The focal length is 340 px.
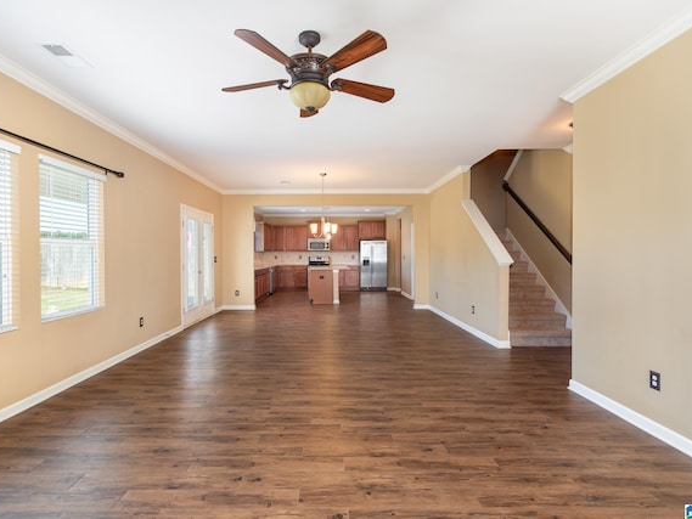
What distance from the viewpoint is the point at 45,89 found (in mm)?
2700

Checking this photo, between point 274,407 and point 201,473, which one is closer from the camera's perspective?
point 201,473

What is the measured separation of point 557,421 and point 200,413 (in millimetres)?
2614

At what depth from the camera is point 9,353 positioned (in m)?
2.42

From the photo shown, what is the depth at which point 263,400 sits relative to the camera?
2.78 meters

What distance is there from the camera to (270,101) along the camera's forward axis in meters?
3.02

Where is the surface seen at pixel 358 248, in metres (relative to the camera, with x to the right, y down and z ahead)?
(0.37, -0.35, 10.94)

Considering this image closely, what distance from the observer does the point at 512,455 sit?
6.78 feet

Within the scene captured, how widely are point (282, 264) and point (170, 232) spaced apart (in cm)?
638

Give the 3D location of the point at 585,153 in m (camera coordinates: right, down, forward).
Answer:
(1.98, -0.87, 2.90)

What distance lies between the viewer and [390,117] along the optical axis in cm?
348

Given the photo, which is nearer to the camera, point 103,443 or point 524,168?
point 103,443

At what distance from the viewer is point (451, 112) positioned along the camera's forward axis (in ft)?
11.1

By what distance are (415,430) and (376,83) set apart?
2658mm

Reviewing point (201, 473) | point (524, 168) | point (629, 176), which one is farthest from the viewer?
point (524, 168)

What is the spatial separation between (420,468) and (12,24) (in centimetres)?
355

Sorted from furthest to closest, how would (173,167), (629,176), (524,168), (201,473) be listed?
(524,168), (173,167), (629,176), (201,473)

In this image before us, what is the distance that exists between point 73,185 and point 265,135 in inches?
76.9

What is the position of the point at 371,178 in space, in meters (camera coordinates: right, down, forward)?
(0.46, -1.48, 6.23)

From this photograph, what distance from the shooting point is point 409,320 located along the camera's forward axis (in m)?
6.14

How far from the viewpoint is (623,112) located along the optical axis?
8.37 ft

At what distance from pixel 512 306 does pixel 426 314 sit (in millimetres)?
1898

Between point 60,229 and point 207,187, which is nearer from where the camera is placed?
point 60,229
